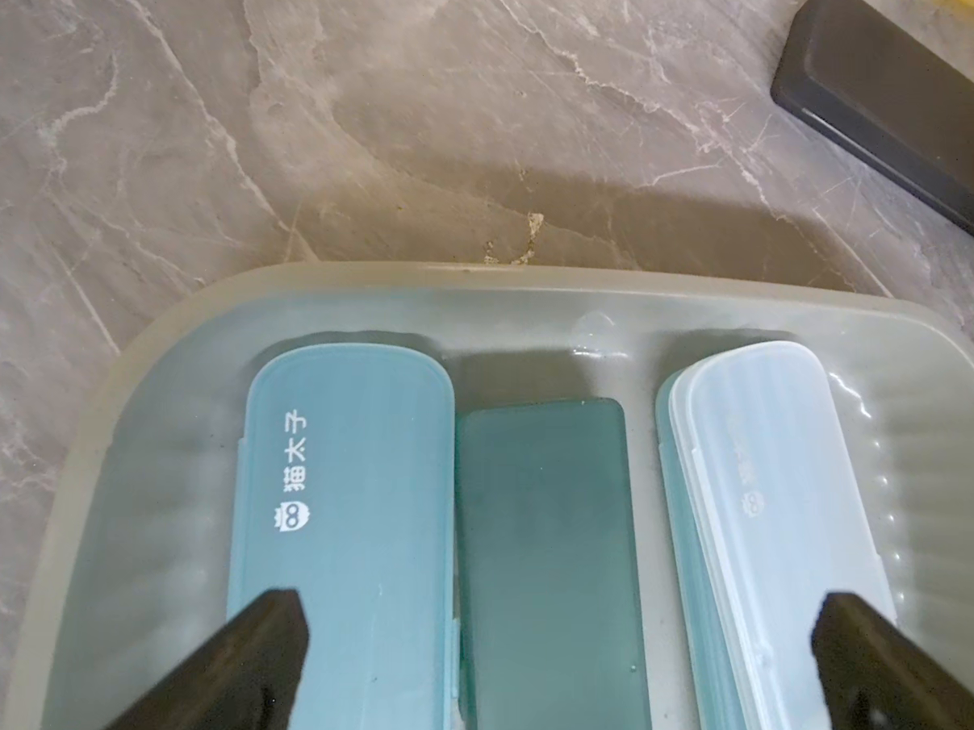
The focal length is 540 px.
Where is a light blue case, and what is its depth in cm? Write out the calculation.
Pixel: (344, 530)
Endpoints: (230, 579), (452, 579)
Size in the image = 452 − 230 = 222 px
Physical size ≈ 7.4 cm
Depth = focal length × physical size / size in the image = 540 × 7.4 / 222 = 18.0 cm
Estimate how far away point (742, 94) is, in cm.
31.0
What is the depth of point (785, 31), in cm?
32.9
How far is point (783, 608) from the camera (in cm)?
22.4
